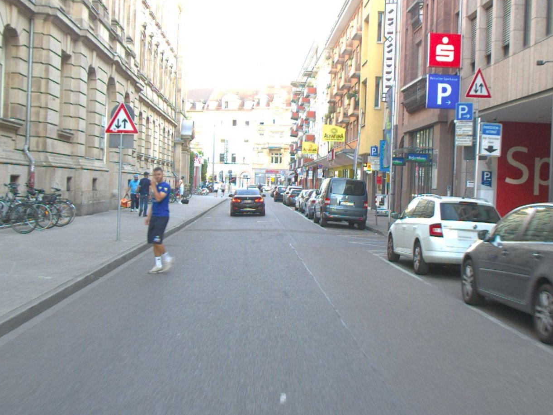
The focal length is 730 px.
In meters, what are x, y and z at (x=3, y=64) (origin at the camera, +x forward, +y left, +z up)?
(22.96, 8.60, 4.28)

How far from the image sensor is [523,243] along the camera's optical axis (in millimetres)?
8561

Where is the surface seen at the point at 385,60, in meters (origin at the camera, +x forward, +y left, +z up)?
(40.00, -6.00, 7.73)

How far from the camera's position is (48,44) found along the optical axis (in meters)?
24.1

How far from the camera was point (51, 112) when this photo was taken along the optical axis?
24.7 m

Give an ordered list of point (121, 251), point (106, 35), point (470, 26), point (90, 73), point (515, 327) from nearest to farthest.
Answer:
point (515, 327)
point (121, 251)
point (470, 26)
point (90, 73)
point (106, 35)

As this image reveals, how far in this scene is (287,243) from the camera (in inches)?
750

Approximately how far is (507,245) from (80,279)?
6016 millimetres

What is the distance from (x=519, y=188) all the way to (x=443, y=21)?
24.0ft

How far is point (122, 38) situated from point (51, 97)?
11.9 metres

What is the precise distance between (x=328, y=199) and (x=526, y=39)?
10.7 m

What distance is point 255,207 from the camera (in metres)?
36.9

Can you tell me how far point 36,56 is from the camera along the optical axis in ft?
78.7

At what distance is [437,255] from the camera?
13360 millimetres

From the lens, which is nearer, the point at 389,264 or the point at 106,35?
the point at 389,264

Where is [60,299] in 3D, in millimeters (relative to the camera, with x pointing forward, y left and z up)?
(9608, 2821, -1141)

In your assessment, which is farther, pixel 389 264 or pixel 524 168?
pixel 524 168

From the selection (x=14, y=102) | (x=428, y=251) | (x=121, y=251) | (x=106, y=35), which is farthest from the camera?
(x=106, y=35)

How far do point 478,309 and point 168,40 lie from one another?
54763 mm

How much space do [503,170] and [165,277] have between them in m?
18.4

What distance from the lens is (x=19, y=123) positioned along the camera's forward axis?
22797 mm

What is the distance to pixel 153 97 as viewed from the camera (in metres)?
54.4

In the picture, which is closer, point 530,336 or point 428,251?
point 530,336
